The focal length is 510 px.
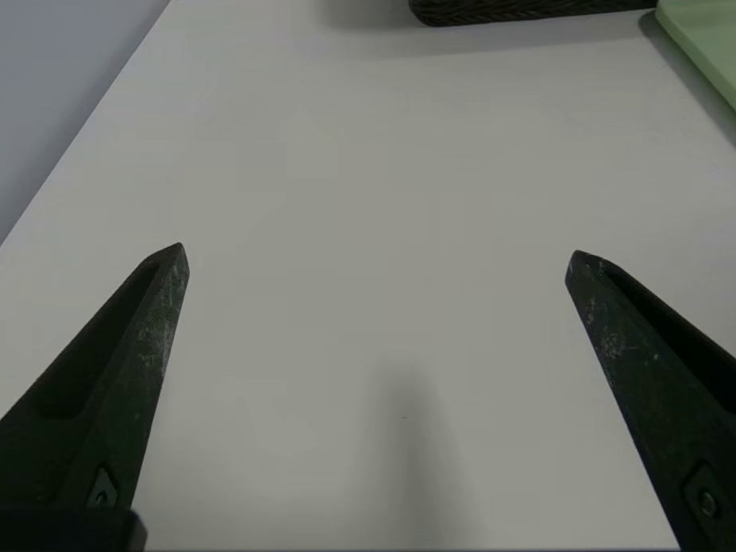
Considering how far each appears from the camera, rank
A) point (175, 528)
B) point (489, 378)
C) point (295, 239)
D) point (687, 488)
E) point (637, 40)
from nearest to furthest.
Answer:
point (687, 488) < point (175, 528) < point (489, 378) < point (295, 239) < point (637, 40)

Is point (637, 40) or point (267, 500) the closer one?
point (267, 500)

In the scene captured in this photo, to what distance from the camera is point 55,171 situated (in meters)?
0.331

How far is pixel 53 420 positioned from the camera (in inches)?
2.77

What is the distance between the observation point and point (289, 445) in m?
0.194

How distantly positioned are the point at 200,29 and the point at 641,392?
0.493 m

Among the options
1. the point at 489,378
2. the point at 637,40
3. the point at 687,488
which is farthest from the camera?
the point at 637,40

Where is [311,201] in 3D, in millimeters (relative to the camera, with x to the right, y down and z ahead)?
(-32, -42, 289)

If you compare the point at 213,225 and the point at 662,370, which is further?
the point at 213,225

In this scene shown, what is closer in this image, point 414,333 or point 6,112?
point 414,333

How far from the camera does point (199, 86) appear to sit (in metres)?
0.393

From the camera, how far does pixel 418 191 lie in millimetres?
287

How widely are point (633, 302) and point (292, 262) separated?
178mm

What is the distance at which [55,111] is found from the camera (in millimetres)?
355

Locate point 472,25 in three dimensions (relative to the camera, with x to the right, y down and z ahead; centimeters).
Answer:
(8.4, -20.5, 42.3)

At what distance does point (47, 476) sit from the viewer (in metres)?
0.063

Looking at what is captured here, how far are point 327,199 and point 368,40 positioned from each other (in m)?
0.201

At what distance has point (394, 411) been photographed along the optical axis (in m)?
0.200

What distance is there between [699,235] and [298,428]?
0.206 m

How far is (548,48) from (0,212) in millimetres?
390

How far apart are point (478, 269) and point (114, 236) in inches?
7.88

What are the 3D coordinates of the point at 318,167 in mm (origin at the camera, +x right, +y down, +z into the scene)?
(-30, -65, 309)

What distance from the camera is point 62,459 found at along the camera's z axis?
0.065 m
